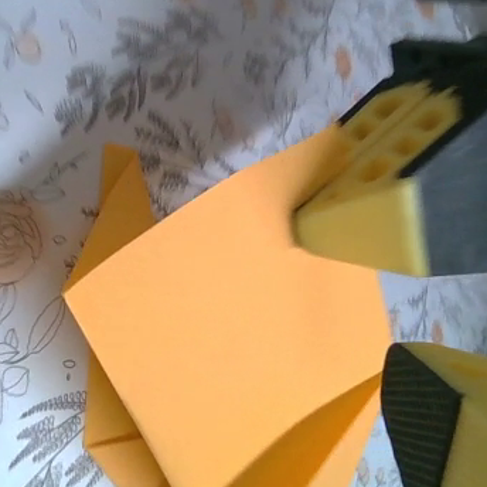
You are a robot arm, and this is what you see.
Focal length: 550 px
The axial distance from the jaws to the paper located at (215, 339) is 2.3 in.
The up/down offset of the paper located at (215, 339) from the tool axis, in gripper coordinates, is 1.9 in down.
